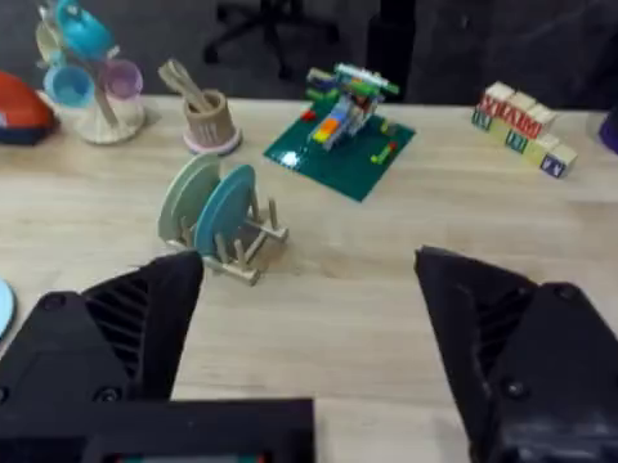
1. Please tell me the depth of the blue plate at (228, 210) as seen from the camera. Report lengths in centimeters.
50.3 cm
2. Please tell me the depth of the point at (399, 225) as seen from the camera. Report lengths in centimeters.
59.0 cm
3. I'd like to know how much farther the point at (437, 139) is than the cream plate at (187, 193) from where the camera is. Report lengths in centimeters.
17.9 cm
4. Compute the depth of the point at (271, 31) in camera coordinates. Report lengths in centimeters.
219.3 cm
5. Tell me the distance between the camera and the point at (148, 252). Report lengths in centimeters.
57.1 cm
